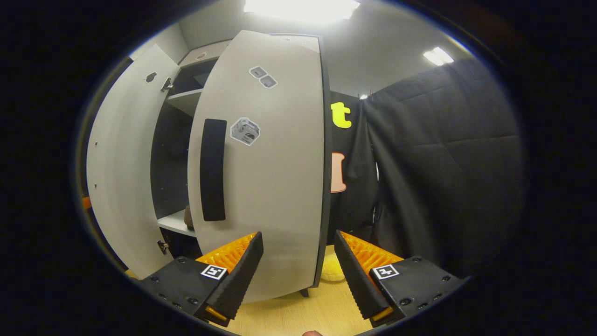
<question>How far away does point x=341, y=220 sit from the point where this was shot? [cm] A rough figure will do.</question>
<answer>around 105 centimetres</answer>
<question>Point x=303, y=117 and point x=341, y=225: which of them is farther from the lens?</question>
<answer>point x=341, y=225</answer>
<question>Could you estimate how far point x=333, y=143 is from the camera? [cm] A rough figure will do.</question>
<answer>around 109 centimetres</answer>
